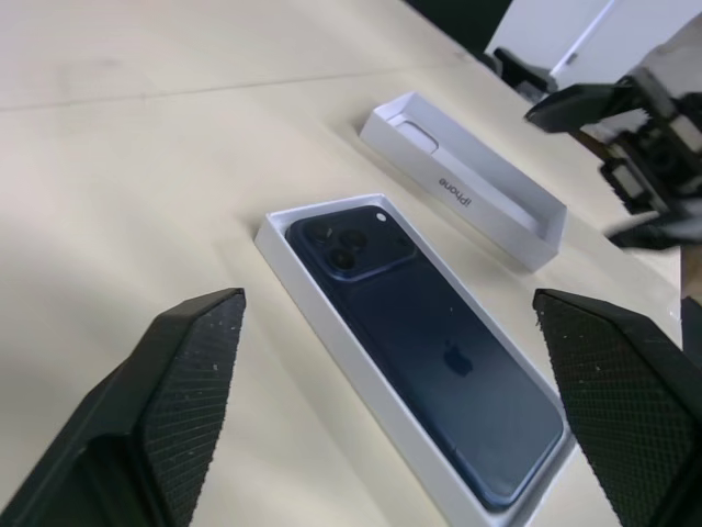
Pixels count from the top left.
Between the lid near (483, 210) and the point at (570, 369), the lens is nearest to the point at (570, 369).
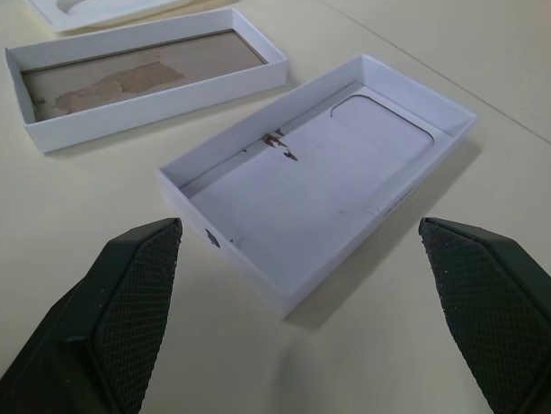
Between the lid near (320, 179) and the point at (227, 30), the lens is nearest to the lid near (320, 179).
